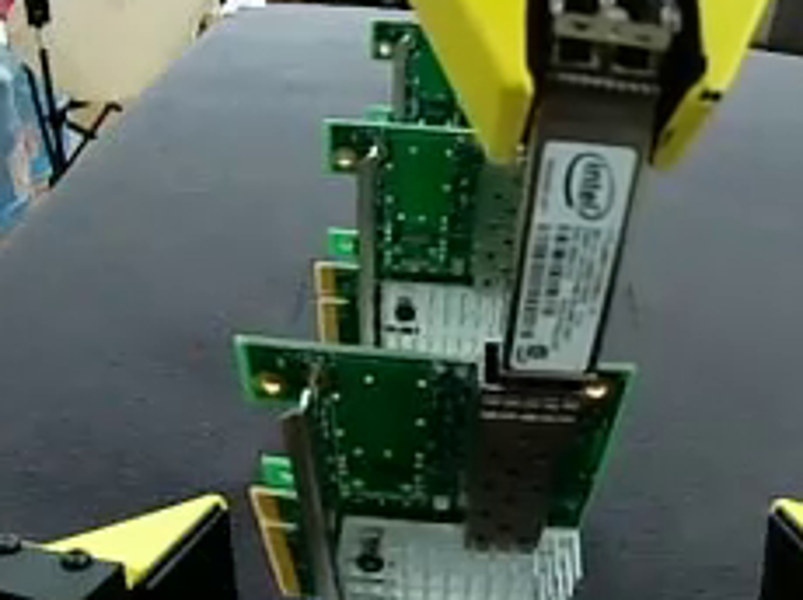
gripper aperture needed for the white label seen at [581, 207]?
0.5 in.

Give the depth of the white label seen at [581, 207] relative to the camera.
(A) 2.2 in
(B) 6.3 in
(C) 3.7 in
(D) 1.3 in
C

